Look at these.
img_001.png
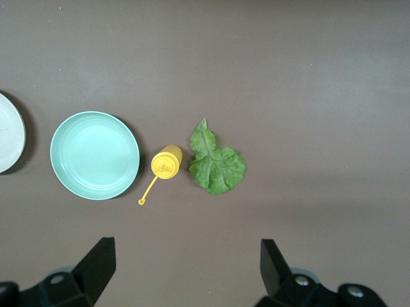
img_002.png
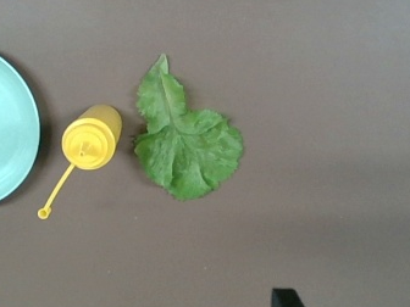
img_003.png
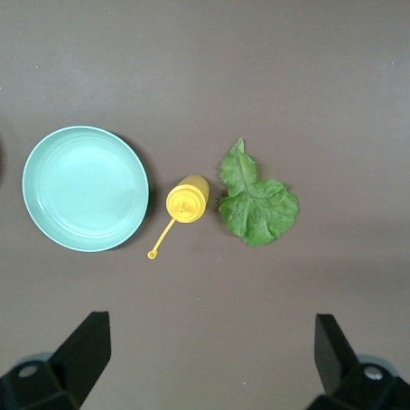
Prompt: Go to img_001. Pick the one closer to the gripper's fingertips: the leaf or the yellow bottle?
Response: the yellow bottle

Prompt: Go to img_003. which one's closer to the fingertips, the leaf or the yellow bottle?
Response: the yellow bottle

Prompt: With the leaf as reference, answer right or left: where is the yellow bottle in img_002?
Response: left

